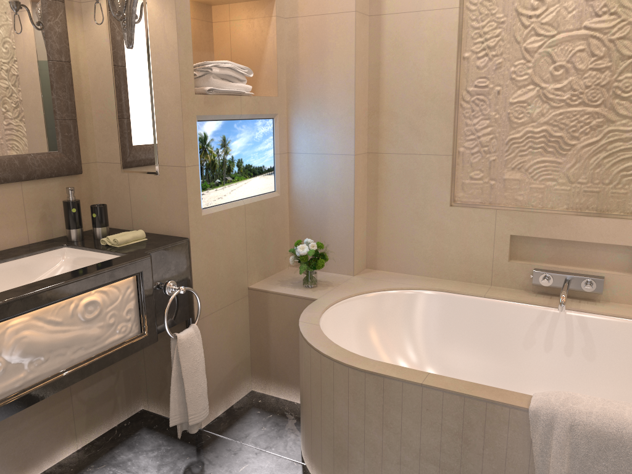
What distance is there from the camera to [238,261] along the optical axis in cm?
249

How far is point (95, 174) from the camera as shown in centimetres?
235

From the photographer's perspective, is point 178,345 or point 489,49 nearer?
point 178,345

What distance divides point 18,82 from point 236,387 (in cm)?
157

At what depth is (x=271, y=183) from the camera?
2.71m

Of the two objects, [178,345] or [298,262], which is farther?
[298,262]

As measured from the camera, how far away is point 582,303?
7.63 feet

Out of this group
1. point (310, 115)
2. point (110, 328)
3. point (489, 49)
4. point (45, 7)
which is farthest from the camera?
point (310, 115)

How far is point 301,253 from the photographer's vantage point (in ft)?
8.15

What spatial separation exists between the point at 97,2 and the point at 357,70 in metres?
1.13

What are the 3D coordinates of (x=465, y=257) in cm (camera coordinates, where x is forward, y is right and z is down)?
(260, 71, 10)

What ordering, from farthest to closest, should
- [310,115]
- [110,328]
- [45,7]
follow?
[310,115], [45,7], [110,328]

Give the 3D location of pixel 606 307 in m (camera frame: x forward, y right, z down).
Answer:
(2.28, 1.21, 0.29)

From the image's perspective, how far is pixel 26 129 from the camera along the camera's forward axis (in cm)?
204

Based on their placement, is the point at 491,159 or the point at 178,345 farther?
the point at 491,159

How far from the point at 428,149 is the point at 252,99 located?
848 millimetres

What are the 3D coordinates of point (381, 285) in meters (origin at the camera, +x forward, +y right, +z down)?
(2.58, 0.31, 0.23)

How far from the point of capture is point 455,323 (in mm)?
2476

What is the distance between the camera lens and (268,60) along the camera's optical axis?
2629 mm

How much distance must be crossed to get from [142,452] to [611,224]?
7.02ft

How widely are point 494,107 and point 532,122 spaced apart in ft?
0.58

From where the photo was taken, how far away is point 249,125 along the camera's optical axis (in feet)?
8.19

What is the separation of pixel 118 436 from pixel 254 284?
2.88ft
